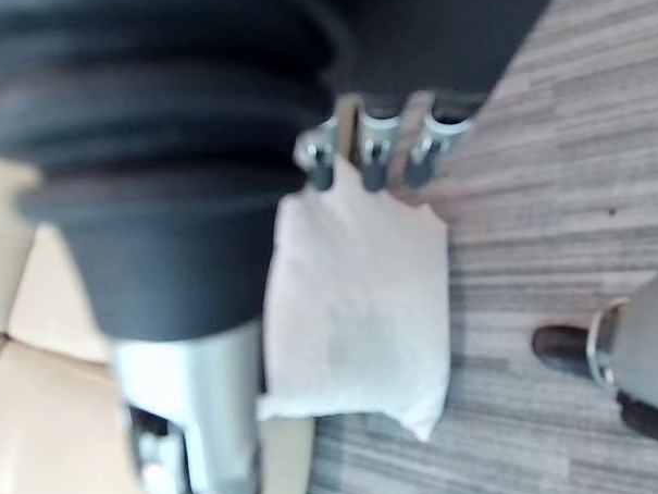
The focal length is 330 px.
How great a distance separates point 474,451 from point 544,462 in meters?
0.10

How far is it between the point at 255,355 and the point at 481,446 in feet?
2.20

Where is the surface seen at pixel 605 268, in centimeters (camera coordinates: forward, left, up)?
(54.7, -45.6, -3.5)

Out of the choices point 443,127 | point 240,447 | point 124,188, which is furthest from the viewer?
point 443,127

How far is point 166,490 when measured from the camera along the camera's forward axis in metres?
0.06

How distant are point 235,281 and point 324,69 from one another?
0.04 metres

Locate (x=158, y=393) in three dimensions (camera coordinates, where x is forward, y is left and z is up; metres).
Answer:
(0.059, 0.031, -0.027)

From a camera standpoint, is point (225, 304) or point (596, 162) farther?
point (596, 162)

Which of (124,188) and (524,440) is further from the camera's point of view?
(524,440)

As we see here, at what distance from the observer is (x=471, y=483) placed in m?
0.56

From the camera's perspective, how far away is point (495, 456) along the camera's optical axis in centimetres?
55.9

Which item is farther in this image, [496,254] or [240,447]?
[496,254]

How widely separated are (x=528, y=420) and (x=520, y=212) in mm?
369

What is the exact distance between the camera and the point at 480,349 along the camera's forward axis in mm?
604

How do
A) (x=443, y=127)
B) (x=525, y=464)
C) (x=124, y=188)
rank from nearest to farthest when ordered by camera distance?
(x=124, y=188) < (x=443, y=127) < (x=525, y=464)

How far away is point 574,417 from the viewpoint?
525 millimetres

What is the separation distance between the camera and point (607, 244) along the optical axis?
555 mm

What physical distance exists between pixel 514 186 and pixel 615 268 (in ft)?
0.70

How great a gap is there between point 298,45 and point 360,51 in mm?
20

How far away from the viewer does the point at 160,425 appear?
0.06 m

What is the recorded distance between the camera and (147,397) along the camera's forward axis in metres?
0.06

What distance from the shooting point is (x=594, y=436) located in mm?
505

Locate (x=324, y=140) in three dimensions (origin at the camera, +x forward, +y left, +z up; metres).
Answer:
(0.140, 0.002, 0.044)
